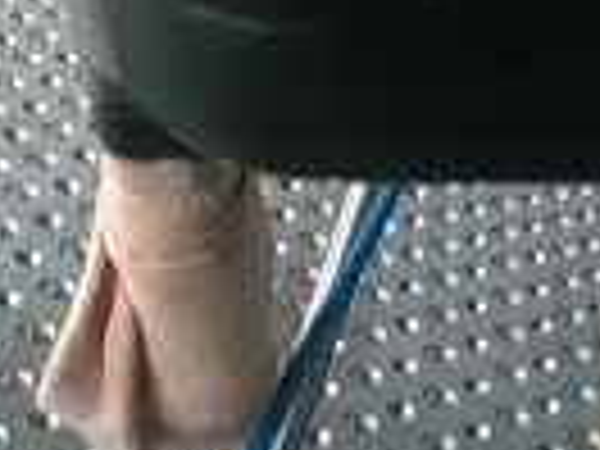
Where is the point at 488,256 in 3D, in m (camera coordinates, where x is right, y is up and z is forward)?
(0.058, -0.010, 0.423)

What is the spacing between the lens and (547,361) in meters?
0.38

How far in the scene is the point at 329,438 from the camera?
0.33m

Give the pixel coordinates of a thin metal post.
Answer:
(311, 356)

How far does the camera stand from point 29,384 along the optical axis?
0.31 m

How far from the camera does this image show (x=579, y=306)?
0.41 metres

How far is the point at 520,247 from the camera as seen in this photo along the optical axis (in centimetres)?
43.4

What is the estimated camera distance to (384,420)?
33.5 cm

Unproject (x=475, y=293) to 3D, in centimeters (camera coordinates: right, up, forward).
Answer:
(5.1, -2.0, 40.2)

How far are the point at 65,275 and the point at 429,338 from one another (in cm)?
9.8

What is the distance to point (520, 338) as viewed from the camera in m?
0.39

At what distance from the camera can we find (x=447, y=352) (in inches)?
14.61
